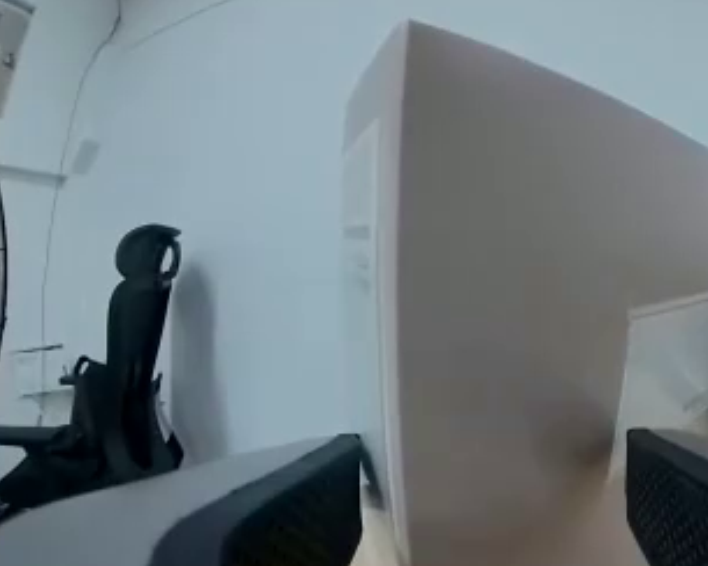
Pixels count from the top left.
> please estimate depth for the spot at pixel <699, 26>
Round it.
55 centimeters
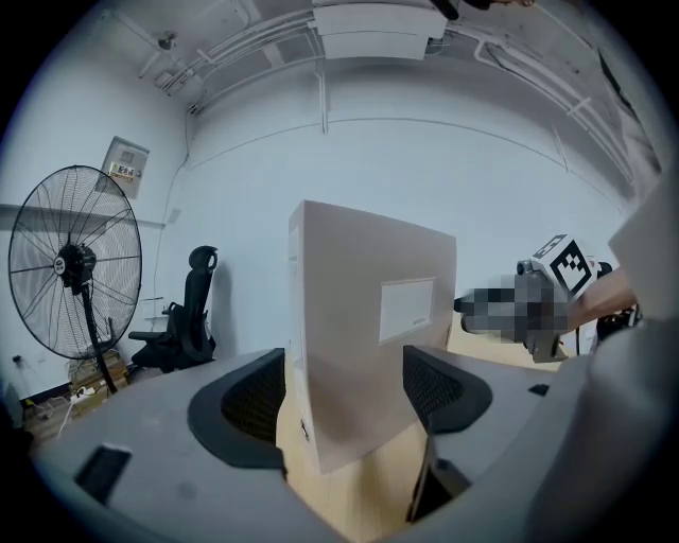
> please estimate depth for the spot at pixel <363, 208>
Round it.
95 centimeters
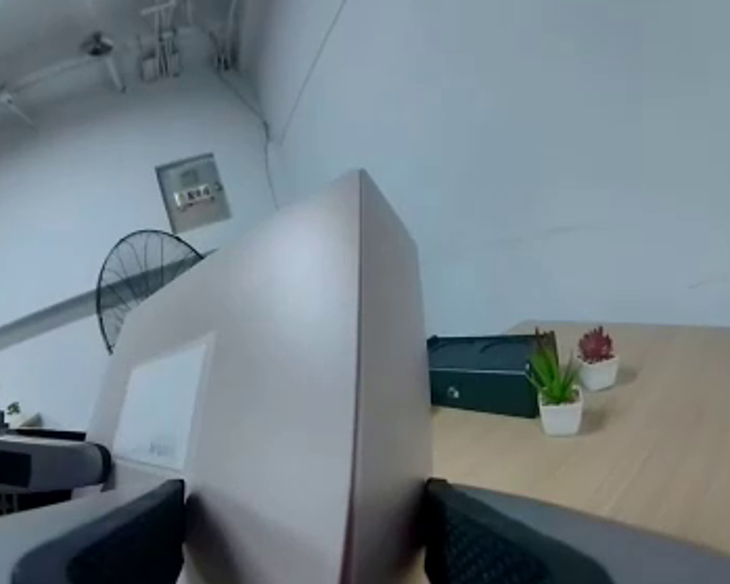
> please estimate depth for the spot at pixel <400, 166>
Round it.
123 centimeters
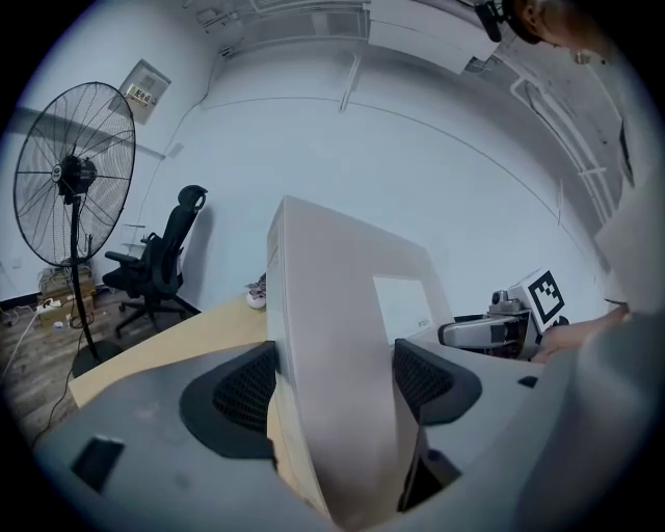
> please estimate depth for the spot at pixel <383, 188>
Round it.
94 centimeters
